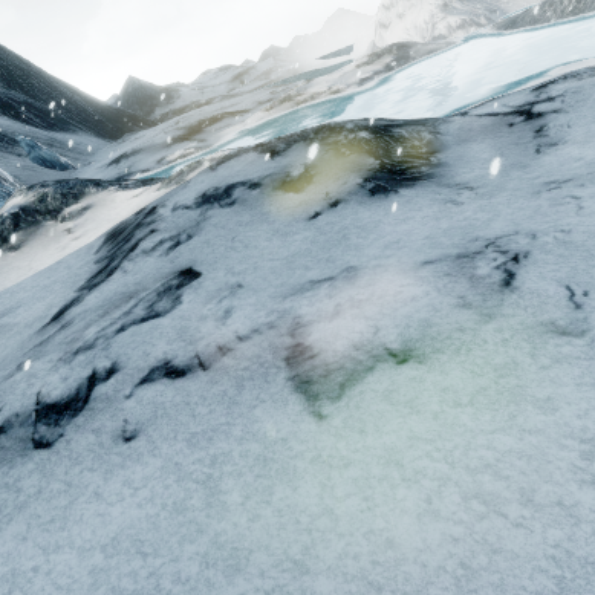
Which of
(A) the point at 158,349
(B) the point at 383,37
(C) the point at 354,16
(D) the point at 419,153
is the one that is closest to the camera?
(A) the point at 158,349

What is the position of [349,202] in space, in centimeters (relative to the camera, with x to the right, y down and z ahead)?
(59, -108, 537)

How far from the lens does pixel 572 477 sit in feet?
6.59

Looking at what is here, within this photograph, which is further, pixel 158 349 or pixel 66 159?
pixel 66 159

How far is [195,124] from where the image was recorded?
19.0 m

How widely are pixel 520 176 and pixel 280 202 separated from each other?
9.08ft

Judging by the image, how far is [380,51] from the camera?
1823 centimetres

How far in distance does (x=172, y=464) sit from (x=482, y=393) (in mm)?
1827

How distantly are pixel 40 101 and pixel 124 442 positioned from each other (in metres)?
27.6

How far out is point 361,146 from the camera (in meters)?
6.41

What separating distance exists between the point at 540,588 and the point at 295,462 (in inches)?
50.1

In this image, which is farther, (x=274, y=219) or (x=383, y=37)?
(x=383, y=37)

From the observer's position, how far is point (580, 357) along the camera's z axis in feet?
8.05

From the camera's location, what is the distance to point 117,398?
149 inches

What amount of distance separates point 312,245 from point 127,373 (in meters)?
2.00

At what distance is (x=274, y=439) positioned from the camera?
289 centimetres

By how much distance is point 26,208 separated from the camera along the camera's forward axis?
393 inches

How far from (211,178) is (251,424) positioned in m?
5.27

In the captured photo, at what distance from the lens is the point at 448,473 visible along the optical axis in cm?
226

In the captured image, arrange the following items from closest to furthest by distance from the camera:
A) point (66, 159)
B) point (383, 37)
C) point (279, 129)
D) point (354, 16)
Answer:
1. point (279, 129)
2. point (66, 159)
3. point (383, 37)
4. point (354, 16)

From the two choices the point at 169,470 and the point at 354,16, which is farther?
the point at 354,16

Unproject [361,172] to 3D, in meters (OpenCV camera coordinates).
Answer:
(0.81, -1.58, 5.92)

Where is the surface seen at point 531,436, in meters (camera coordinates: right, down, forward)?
(1.06, 0.62, 2.23)
